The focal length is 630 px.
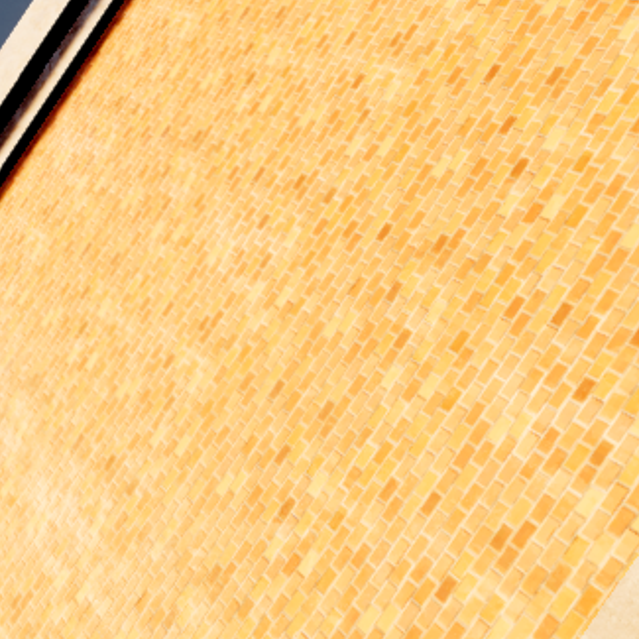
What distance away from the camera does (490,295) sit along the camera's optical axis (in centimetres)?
345

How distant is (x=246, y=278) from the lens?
4232mm

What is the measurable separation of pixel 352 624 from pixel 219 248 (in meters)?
2.59

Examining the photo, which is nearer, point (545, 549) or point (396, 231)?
point (545, 549)

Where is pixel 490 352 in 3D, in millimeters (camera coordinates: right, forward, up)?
(879, 3337, -181)

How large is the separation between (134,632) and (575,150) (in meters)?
3.73

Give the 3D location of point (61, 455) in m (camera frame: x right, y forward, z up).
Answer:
(-1.87, 4.38, -0.98)

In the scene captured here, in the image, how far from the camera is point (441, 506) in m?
3.15

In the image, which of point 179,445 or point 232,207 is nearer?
point 179,445

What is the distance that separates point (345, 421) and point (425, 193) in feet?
4.75

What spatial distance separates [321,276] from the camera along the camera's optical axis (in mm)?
3976

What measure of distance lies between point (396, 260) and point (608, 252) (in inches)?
43.7

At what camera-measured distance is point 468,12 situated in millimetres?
4235

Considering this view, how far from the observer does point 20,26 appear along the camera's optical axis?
20.9 ft

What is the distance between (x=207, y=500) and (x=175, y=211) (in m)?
2.22

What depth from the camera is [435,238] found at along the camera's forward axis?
3.73 meters

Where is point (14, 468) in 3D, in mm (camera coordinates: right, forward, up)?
(-2308, 4538, -1130)

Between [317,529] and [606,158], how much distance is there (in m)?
2.49

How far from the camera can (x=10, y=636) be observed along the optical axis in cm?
399

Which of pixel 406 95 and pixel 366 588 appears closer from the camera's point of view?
pixel 366 588

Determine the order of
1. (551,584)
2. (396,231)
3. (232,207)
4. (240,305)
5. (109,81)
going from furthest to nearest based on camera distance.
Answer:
1. (109,81)
2. (232,207)
3. (240,305)
4. (396,231)
5. (551,584)

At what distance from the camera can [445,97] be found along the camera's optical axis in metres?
4.07

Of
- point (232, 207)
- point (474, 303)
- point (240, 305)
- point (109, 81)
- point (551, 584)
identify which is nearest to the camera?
point (551, 584)
